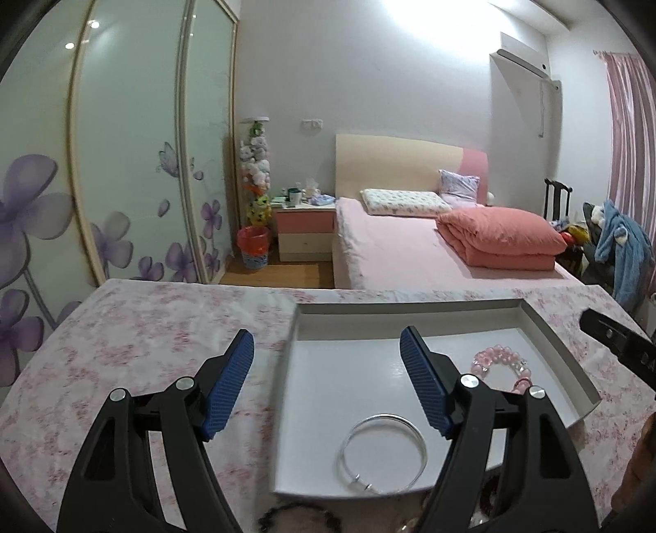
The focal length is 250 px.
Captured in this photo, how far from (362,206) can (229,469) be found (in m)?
1.919

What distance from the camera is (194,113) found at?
120.8 cm

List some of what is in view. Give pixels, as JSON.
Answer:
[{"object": "white tray", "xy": [558, 349]}]

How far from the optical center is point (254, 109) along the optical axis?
5.981 feet

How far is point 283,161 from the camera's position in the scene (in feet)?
6.708

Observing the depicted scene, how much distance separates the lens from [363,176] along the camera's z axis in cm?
205.3

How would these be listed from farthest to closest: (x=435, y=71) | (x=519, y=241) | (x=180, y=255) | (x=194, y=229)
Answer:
1. (x=435, y=71)
2. (x=194, y=229)
3. (x=180, y=255)
4. (x=519, y=241)

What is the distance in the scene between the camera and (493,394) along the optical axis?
6.1 centimetres

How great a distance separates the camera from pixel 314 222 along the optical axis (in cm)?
194.4

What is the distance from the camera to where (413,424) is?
182 millimetres

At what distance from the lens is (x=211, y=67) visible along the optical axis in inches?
49.31

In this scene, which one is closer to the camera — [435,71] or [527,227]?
[527,227]

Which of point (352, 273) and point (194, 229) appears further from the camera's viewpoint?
point (194, 229)

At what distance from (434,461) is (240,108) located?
242.1cm

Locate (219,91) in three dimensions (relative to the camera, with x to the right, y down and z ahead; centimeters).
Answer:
(-83.6, -135.9, 148.4)

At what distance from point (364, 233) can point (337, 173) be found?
0.834 metres

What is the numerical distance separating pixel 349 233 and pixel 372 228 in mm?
162

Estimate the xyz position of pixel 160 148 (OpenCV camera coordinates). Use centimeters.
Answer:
(-85.3, -60.2, 98.3)
